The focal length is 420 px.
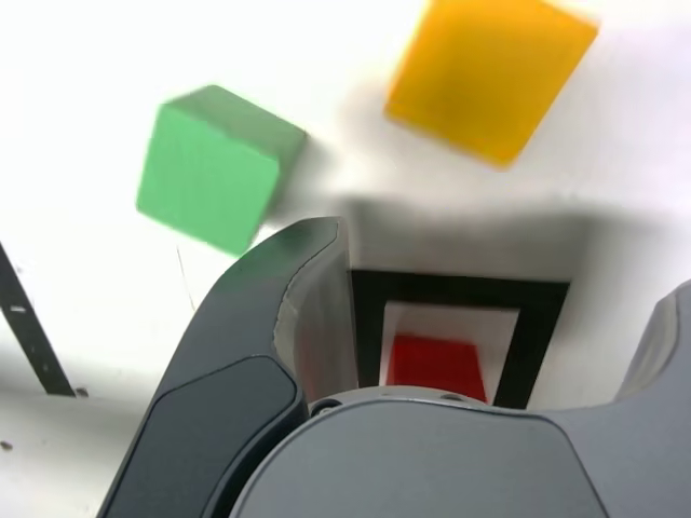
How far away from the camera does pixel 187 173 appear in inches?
5.06

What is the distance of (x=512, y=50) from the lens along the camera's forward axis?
103mm

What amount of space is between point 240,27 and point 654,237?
0.177m

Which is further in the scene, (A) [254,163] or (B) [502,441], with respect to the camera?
(A) [254,163]

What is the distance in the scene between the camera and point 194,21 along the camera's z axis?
0.144m

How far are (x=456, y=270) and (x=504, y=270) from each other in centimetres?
2.1

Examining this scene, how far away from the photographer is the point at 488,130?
0.373 ft

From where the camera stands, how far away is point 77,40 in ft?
0.498

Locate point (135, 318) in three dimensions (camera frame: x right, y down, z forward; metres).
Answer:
(-0.109, 0.031, 0.221)

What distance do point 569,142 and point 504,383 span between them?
0.409 feet

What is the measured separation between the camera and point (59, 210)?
19.1cm

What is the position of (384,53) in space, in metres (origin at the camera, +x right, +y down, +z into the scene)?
(0.015, -0.070, 0.143)

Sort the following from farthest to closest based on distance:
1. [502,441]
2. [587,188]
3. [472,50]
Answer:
[587,188]
[472,50]
[502,441]

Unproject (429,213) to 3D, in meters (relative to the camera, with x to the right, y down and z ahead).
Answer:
(0.036, -0.019, 0.173)

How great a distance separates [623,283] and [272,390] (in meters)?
0.173

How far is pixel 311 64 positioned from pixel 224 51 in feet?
0.103

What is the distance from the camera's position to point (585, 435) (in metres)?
0.055

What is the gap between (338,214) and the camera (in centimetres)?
17.7

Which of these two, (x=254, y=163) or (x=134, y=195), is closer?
(x=254, y=163)

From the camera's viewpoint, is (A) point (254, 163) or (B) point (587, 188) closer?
(A) point (254, 163)

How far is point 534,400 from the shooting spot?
0.726 feet

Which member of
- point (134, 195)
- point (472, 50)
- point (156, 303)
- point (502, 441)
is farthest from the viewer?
point (156, 303)

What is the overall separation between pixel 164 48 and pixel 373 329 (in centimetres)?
14.7
